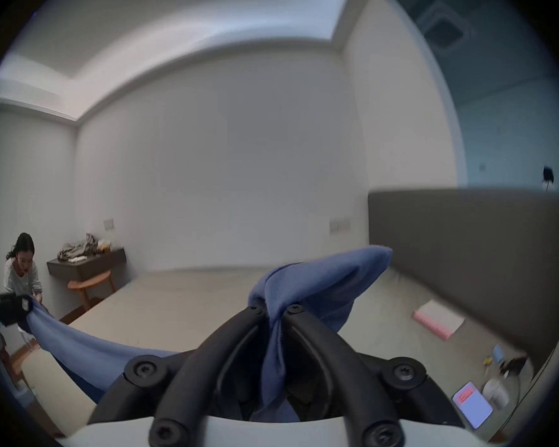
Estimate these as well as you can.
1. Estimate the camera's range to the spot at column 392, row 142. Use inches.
37.5 in from the camera.
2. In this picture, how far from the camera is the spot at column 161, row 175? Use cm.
Roughly 127.1 cm.
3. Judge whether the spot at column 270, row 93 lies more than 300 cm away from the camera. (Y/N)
N
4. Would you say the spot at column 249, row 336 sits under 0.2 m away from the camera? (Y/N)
Y
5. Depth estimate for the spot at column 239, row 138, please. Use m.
About 1.262 m from the camera.
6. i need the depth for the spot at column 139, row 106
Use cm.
114.7 cm.
